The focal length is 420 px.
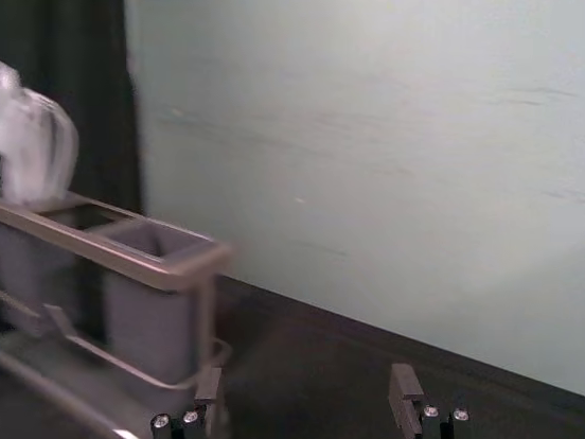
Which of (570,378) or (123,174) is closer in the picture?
(570,378)

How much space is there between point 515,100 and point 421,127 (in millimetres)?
141

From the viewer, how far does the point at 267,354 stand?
1.418 ft

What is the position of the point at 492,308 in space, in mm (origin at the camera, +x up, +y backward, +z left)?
(-154, -730, -346)

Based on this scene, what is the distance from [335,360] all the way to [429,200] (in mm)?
399

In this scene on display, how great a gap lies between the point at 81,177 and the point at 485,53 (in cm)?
87.0

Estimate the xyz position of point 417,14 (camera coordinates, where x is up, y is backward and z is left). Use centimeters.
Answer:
(32.3, -66.4, -19.6)

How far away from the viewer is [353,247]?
0.821m

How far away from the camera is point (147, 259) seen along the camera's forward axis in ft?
0.791

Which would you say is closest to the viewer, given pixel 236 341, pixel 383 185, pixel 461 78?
pixel 236 341

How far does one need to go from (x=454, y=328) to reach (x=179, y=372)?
0.631 m

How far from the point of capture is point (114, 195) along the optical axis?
995mm

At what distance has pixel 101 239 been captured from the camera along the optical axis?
26.3 cm

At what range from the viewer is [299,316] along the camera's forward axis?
0.506 meters

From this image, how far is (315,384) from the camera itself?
0.395 metres

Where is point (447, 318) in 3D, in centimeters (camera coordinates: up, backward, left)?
(-18.3, -77.2, -28.5)

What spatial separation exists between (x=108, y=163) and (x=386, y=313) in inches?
27.94

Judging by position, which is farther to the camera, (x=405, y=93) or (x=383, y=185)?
(x=383, y=185)

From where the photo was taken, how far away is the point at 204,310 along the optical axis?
26.7 centimetres

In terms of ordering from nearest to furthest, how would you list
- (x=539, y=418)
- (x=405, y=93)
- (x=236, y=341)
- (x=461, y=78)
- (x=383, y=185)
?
(x=539, y=418) → (x=236, y=341) → (x=461, y=78) → (x=405, y=93) → (x=383, y=185)

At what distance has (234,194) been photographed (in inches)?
36.13

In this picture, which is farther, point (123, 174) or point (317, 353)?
point (123, 174)

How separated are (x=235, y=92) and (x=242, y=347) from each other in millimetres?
572
